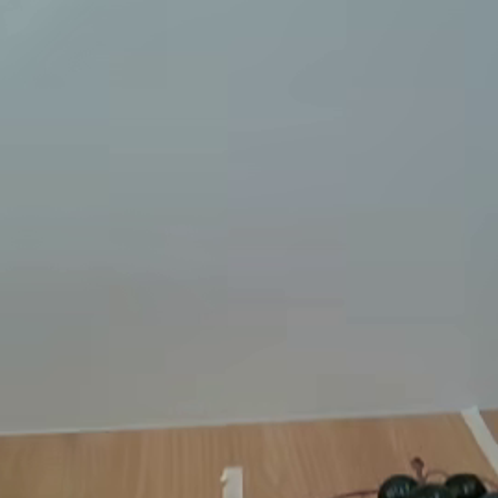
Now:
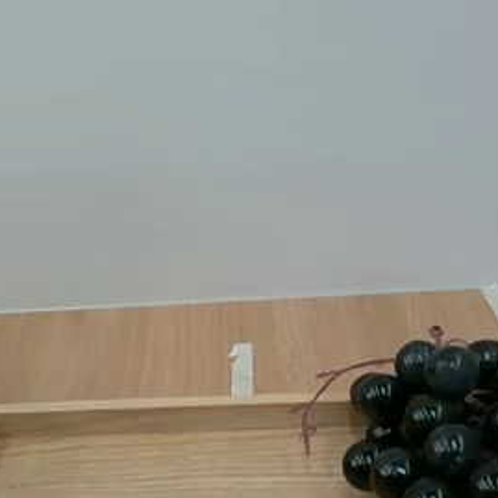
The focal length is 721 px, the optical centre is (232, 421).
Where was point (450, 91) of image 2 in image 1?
[424, 236]
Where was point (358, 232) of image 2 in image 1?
[342, 361]
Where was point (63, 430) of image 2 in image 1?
out of view
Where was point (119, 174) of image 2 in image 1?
[117, 308]
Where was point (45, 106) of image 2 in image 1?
[49, 248]
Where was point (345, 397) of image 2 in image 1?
out of view
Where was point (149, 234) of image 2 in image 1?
[144, 362]
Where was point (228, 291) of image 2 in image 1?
[219, 415]
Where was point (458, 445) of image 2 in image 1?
out of view
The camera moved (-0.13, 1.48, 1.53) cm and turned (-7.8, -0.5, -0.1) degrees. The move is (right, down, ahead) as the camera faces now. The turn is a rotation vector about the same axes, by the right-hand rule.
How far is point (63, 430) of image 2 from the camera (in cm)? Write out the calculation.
In image 1: out of view, so can't triangulate
Depth ≈ 35.4 cm
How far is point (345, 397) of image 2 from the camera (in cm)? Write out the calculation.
In image 1: out of view, so can't triangulate
Depth ≈ 34.3 cm
